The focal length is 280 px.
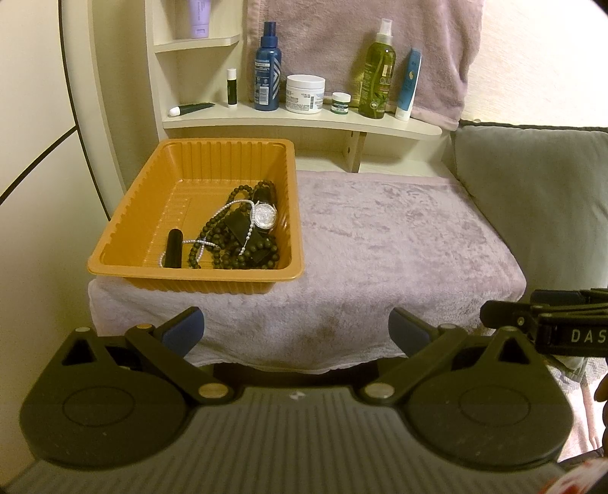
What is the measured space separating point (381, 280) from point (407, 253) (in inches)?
2.61

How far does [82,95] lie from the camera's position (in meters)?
0.365

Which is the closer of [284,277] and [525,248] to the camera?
[284,277]

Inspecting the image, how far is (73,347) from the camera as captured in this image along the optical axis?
64 millimetres

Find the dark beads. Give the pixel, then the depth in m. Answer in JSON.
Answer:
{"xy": [227, 243], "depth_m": 0.320}

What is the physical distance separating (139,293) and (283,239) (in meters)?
0.175

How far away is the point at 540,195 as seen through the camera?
0.317 m

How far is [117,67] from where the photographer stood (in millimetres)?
390

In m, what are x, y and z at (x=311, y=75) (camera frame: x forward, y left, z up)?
(0.431, -0.023, 0.281)

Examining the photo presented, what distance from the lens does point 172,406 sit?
4.9 centimetres

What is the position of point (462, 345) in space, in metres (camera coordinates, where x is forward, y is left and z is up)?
(0.075, -0.053, -0.034)

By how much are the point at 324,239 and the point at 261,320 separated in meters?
0.128

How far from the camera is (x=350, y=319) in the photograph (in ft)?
1.026

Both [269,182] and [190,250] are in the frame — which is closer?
[190,250]

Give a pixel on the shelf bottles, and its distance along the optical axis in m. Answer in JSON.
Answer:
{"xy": [268, 72], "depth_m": 0.383}

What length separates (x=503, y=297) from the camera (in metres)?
0.328

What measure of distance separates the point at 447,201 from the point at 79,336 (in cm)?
52.0

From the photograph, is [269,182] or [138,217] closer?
[138,217]

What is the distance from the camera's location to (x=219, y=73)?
429mm
